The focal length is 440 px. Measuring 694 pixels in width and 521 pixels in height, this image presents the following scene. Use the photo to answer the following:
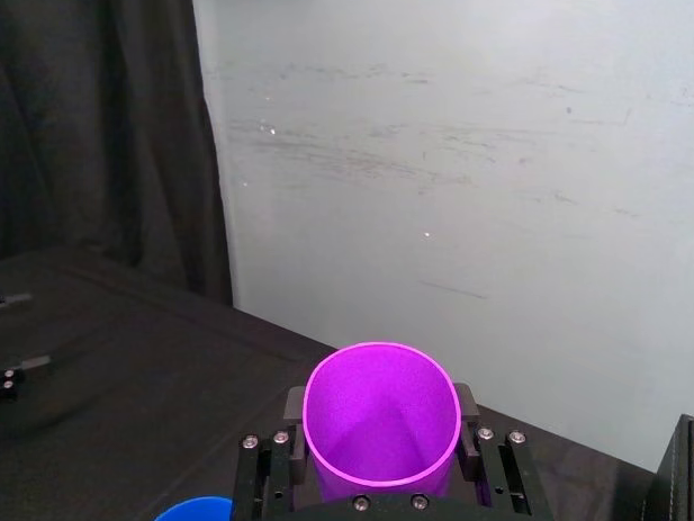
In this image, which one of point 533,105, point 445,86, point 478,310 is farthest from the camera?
point 478,310

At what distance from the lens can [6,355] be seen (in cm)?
50.4

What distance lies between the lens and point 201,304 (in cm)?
60.7

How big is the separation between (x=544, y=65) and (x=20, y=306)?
0.632m

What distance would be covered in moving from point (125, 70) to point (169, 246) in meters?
0.335

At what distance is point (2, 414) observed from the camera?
420 mm

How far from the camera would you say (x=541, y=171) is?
0.599 m

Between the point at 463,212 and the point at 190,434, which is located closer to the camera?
the point at 190,434

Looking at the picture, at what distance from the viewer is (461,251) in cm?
70.4

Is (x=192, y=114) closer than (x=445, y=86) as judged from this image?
No

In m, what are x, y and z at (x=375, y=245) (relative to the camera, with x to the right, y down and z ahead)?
(0.050, -0.026, 0.789)

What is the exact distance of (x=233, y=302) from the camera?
3.506ft

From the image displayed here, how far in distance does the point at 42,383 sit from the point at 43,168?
0.430m

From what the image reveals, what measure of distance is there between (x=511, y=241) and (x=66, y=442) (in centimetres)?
59.1

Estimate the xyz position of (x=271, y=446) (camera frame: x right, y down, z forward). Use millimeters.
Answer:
(-26, 64, 152)

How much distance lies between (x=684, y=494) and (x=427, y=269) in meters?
0.525

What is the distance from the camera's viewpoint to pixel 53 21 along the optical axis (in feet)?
2.252

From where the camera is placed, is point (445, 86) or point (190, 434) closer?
point (190, 434)

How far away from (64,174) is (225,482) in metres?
0.644

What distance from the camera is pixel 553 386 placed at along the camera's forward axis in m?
0.700

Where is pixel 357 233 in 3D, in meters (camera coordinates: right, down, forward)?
(0.018, -0.049, 0.802)

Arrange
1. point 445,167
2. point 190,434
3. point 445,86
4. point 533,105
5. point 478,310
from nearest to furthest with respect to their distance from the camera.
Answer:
point 190,434 < point 533,105 < point 445,86 < point 445,167 < point 478,310

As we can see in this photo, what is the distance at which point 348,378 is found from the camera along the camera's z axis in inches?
7.21
